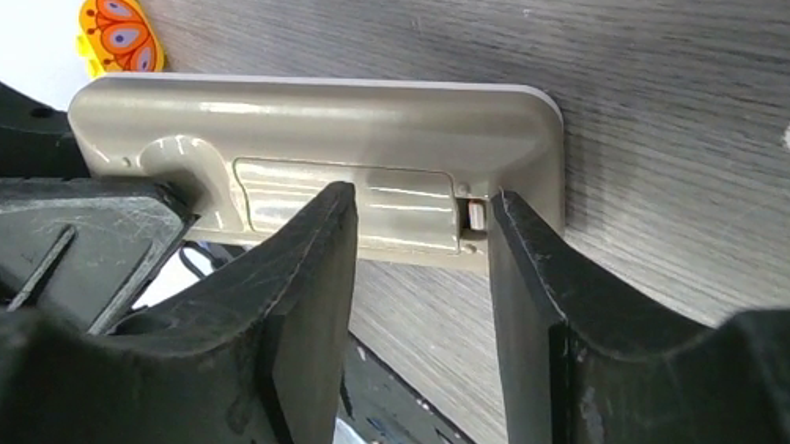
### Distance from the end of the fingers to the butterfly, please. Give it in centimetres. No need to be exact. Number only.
34

